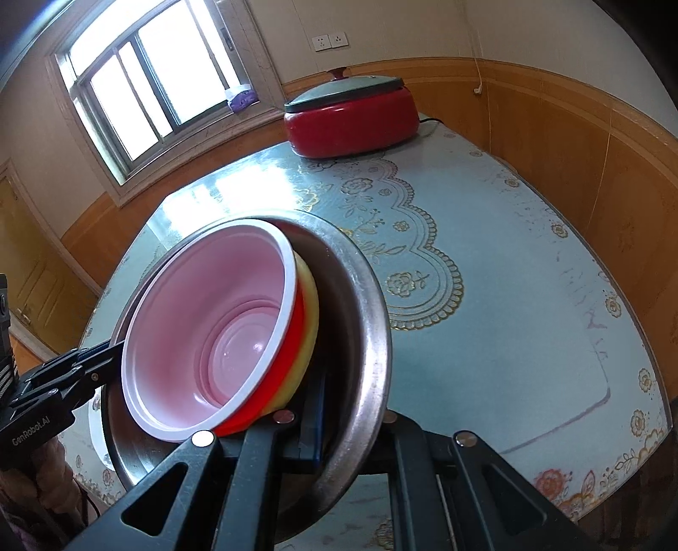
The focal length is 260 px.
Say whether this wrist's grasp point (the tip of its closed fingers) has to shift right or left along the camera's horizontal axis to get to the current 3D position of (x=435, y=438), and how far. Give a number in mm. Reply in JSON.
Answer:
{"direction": "right", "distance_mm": 33}

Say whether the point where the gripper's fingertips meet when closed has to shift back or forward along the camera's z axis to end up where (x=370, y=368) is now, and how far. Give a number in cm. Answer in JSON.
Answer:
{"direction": "back", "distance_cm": 4.9}

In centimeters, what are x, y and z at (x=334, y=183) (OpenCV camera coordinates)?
(0.0, -20.4, 44.3)

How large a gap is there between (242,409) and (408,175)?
0.432 meters

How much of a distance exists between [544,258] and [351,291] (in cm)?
27.0

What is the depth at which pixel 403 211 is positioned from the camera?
0.338 metres

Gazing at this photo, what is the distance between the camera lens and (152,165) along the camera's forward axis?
121.7 cm

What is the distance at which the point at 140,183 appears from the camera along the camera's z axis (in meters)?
1.274

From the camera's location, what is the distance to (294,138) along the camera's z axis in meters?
0.514

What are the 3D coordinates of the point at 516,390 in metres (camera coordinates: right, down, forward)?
(0.144, 0.075, 0.159)

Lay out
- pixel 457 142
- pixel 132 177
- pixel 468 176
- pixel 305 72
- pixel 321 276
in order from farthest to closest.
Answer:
pixel 132 177, pixel 305 72, pixel 457 142, pixel 468 176, pixel 321 276

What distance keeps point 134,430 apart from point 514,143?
168.3 cm

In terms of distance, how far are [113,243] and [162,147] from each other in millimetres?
950

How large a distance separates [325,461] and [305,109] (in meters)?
0.583

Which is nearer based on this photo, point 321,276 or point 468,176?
point 321,276

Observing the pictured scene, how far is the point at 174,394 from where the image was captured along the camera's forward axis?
124mm

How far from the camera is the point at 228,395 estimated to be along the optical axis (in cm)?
13.0

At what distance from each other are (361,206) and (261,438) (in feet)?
1.166

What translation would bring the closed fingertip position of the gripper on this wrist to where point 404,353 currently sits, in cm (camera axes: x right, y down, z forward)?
(6.0, 1.3, 8.6)

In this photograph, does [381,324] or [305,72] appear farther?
[305,72]

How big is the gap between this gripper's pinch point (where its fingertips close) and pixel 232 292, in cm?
7.8

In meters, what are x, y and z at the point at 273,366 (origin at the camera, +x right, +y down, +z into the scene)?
(-0.020, 0.023, 0.082)

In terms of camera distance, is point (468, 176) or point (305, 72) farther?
point (305, 72)

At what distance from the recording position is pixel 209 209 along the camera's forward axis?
0.550 meters

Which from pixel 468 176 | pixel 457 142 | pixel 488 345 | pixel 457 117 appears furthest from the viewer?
pixel 457 117

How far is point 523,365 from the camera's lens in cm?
16.9

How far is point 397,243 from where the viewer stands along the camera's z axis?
301 mm
